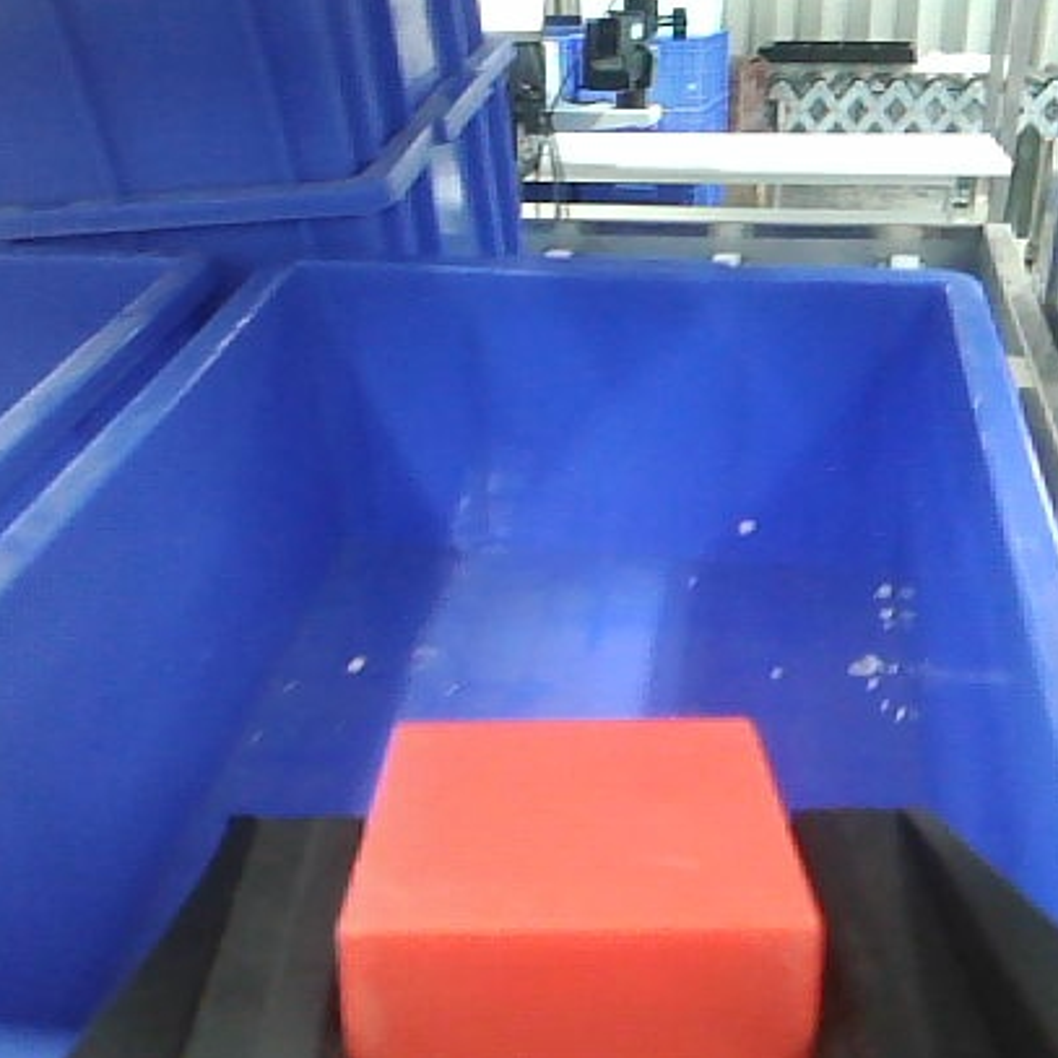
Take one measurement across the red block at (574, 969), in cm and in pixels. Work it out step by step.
Physical span ≈ 3.3 cm
Opposite edges: (341, 969), (820, 969)
Apparent span = 820 - 341 = 479 px
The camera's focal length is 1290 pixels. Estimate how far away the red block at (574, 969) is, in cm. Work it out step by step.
Distance = focal length · physical span / apparent span = 1290 · 3.3 / 479 = 8.9 cm
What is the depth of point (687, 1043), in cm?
9.2
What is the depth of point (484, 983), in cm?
8.9
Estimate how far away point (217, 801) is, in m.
0.561
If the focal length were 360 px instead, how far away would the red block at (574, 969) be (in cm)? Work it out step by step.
Distance = focal length · physical span / apparent span = 360 · 3.3 / 479 = 2.5 cm
